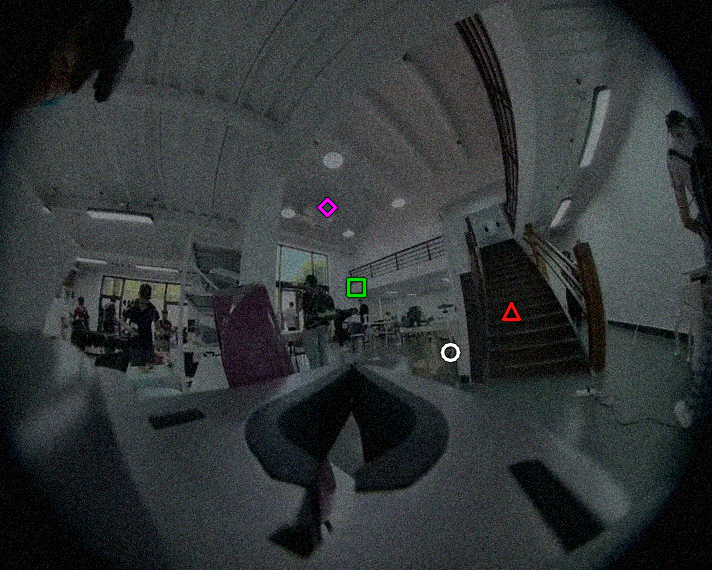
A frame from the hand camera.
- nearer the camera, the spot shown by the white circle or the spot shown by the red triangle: The spot shown by the red triangle
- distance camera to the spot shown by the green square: 8.2 metres
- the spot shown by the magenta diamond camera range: 7.0 metres
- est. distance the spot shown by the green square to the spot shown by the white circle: 5.6 metres
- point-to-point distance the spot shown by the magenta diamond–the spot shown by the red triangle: 7.2 metres
